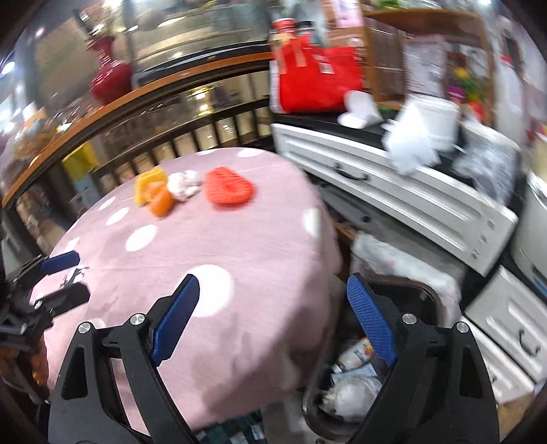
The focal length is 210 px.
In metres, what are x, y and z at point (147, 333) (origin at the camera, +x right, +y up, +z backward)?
(-0.050, -0.044, -0.063)

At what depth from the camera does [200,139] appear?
1186 millimetres

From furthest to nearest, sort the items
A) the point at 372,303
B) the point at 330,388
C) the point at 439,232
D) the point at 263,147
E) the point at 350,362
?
the point at 263,147 → the point at 350,362 → the point at 330,388 → the point at 439,232 → the point at 372,303

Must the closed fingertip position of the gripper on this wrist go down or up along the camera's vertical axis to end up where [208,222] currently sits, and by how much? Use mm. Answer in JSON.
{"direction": "up", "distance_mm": 36}

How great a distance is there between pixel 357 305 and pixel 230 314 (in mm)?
128

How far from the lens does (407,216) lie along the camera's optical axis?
39.0cm

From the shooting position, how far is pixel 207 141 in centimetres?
121.4

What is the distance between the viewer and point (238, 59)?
551 mm

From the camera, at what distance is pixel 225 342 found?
0.159m

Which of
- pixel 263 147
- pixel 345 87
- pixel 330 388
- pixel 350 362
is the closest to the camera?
pixel 330 388

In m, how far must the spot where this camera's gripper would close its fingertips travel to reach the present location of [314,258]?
0.099

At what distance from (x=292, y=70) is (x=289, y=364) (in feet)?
2.366

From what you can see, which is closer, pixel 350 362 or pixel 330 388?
pixel 330 388

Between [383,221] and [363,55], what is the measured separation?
0.562 metres

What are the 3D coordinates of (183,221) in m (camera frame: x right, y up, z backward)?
(-0.151, 0.001, -0.326)

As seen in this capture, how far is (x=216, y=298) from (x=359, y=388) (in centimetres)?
39.0

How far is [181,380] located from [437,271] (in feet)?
1.688

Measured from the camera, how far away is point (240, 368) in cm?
13.8

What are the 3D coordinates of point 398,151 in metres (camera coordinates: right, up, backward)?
(0.234, 0.132, -0.332)

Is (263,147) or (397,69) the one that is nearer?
(397,69)

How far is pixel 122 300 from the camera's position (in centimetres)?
20.9

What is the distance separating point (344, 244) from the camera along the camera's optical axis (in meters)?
0.677

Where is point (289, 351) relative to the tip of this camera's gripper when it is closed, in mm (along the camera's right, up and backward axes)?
(13, -86, -43)

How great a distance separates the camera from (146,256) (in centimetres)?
27.1

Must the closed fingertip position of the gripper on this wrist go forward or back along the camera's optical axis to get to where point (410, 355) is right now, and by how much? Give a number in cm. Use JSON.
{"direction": "back", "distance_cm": 8.0}

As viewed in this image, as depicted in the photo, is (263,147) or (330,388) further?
(263,147)

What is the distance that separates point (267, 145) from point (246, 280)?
1.310 meters
